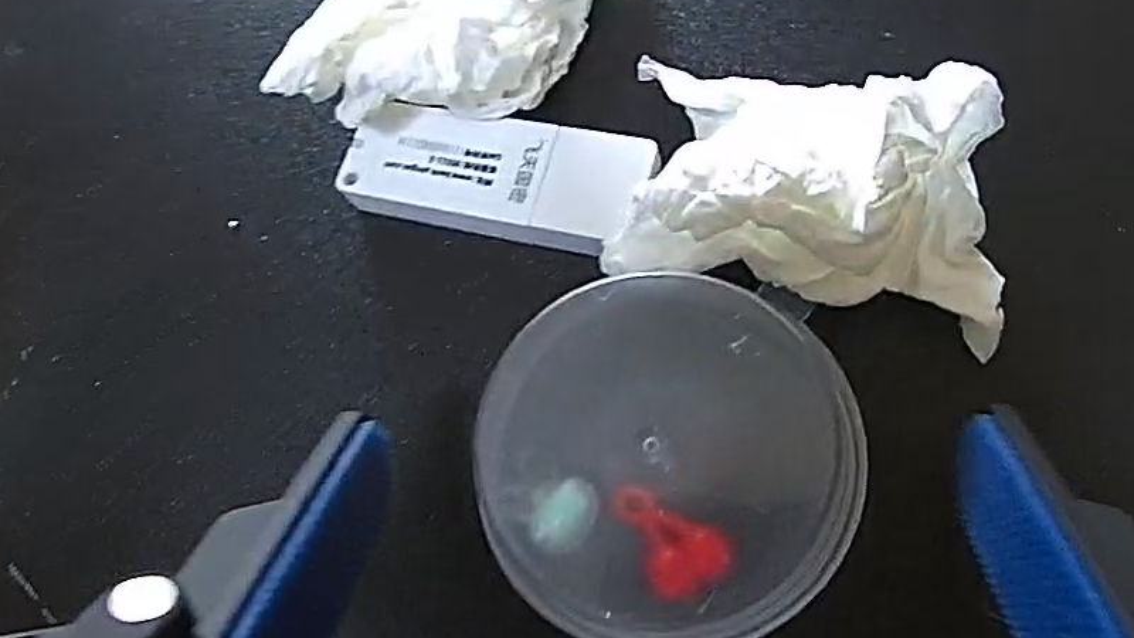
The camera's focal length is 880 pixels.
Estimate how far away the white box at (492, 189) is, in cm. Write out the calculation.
Physical span ≈ 2.1 cm
Edge pixels: (484, 235), (507, 119)
Span in pixels = sqrt((507 - 484)^2 + (235 - 119)^2) = 118 px
Distance from the camera = focal length * physical span / span in pixels = 880 * 2.1 / 118 = 15.7 cm
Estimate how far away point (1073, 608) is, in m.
0.075
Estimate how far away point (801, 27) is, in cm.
16.5
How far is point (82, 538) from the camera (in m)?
0.136
